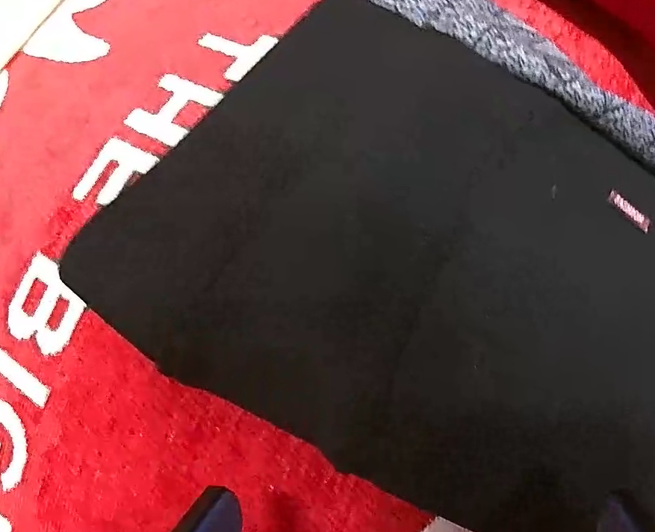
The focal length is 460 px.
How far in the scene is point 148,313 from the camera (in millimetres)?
128

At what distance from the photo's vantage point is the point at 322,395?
0.13m

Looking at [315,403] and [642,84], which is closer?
[315,403]

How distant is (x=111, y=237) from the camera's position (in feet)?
0.44

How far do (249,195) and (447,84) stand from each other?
0.261 feet

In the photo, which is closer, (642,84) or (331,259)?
(331,259)

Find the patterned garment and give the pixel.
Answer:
(639, 99)

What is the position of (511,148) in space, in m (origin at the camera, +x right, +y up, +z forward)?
(0.064, 0.046, 0.156)

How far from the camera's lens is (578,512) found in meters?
0.12

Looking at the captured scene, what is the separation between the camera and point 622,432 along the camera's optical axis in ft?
0.43

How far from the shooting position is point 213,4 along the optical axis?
200 mm

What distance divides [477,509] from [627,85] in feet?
0.82

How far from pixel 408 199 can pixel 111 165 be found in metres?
0.11

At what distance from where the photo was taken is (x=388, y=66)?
0.15 meters

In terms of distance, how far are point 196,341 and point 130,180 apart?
75 millimetres

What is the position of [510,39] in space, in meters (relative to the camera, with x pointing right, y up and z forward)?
(0.064, 0.091, 0.153)

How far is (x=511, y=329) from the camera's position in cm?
13.9

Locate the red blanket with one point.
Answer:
[281,524]
